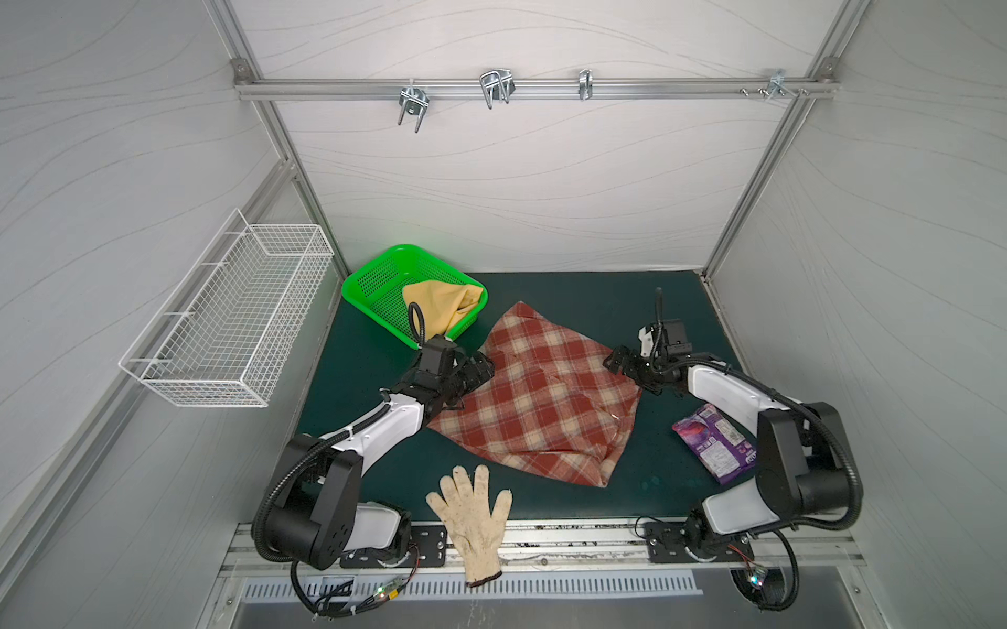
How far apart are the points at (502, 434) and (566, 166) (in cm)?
68.9
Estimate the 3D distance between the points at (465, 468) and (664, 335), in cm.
51.0
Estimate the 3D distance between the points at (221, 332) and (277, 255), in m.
0.207
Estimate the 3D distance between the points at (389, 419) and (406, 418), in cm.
3.7
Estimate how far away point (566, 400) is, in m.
0.941
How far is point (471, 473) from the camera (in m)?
0.839
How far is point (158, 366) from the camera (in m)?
0.572
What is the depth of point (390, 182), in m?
1.017
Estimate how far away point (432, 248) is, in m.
1.206
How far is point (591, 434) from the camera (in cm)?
88.3
